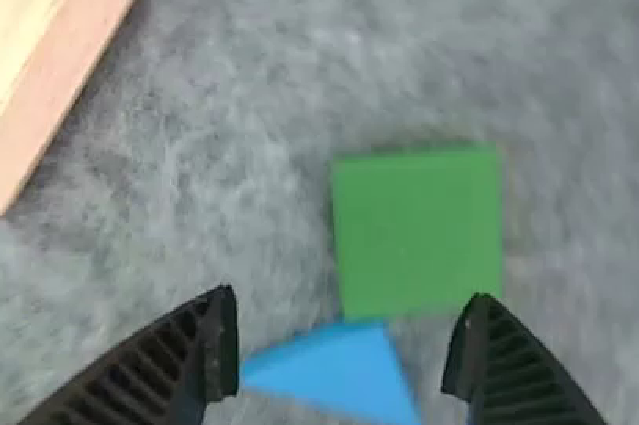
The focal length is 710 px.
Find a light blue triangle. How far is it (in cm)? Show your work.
Location: (341, 369)
Endpoints: (328, 410), (352, 324)
Span in the image = √((352 - 328)² + (410 - 324)²) = 89 px
True span ≈ 2.2 cm
Depth = focal length · true span / span in the image = 710 · 2.2 / 89 = 17.6 cm
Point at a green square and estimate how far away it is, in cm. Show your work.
Location: (415, 214)
Endpoints: (335, 239), (499, 225)
Span in the image = √((499 - 335)² + (239 - 225)²) = 165 px
True span ≈ 3.7 cm
Depth = focal length · true span / span in the image = 710 · 3.7 / 165 = 15.9 cm
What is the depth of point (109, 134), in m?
0.150
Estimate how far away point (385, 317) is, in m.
0.169
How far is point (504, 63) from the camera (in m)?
0.157
